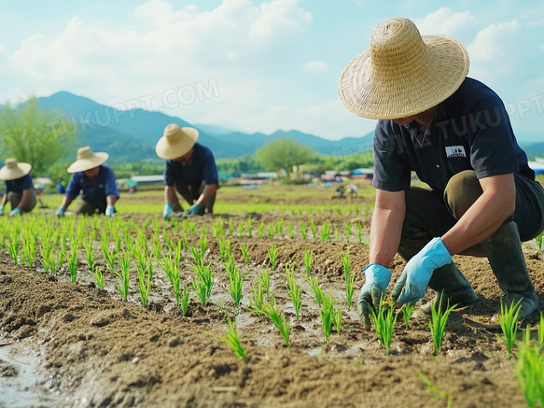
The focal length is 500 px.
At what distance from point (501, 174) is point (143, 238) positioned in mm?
3050

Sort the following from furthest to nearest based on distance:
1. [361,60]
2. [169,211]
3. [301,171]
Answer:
[301,171], [169,211], [361,60]

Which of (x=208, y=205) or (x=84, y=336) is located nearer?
(x=84, y=336)

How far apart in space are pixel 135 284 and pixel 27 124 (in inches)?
1388

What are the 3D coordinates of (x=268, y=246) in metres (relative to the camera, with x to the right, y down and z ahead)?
(-0.03, 0.36, 4.15)

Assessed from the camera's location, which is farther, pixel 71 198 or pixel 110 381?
pixel 71 198

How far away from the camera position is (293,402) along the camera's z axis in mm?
1391

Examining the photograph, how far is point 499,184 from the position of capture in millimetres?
2097

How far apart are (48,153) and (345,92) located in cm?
3467

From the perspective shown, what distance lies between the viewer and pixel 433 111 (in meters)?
2.36

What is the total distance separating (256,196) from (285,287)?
16.6m

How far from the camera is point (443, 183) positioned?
258cm

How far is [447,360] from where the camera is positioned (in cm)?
180

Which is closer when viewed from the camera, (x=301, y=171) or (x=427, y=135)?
(x=427, y=135)

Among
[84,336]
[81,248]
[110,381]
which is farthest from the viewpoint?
[81,248]

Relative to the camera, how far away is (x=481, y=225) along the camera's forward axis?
208cm

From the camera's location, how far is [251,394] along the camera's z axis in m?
1.48

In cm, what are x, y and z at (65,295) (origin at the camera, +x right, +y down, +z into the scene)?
(-112, 50, 271)

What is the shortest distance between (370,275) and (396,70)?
917mm

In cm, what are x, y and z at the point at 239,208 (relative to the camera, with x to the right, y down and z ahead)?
(-74, 11, 1126)

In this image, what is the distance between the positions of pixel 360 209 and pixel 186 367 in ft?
26.3

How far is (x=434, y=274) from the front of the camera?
2.44 meters

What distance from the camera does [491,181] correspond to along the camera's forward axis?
2.10m
